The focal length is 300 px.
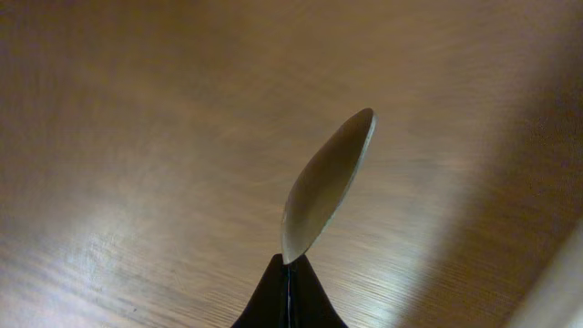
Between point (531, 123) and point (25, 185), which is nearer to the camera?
point (531, 123)

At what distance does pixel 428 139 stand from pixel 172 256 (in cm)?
15.6

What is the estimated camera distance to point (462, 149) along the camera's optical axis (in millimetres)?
147

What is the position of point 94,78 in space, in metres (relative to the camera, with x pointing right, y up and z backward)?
(-0.102, 0.044, -0.150)

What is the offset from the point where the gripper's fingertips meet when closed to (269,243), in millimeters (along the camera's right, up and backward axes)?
(-12, -11, -72)

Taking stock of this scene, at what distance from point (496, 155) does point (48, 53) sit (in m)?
0.232

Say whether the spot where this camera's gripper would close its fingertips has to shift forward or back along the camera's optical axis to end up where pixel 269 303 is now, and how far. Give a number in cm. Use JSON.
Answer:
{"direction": "back", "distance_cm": 3.3}

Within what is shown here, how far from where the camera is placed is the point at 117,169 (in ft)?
0.531

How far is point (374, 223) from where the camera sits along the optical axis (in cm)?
16.0

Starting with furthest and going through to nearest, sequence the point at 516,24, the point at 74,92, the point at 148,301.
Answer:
the point at 148,301, the point at 74,92, the point at 516,24

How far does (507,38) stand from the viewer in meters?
0.134

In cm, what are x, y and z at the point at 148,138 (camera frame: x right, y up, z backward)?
(-7.6, 1.4, -15.6)

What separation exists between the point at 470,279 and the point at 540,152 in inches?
3.02

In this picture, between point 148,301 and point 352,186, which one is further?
point 148,301

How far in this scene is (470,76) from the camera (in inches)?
5.48

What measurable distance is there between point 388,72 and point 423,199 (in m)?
0.068

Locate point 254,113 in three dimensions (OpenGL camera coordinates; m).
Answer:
(-0.019, 0.026, -0.149)

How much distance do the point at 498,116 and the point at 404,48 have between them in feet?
0.188

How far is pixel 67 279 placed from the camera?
0.599ft

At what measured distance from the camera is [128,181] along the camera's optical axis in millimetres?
163

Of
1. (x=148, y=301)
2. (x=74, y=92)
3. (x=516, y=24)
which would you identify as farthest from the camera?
(x=148, y=301)

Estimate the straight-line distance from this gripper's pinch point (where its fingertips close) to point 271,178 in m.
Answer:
0.068

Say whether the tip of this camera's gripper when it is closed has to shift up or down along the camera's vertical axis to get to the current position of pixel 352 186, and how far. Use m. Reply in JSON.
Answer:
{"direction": "up", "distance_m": 0.022}

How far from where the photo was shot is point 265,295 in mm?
66

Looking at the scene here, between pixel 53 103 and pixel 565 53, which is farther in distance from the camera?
pixel 53 103

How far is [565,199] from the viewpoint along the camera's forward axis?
150 millimetres
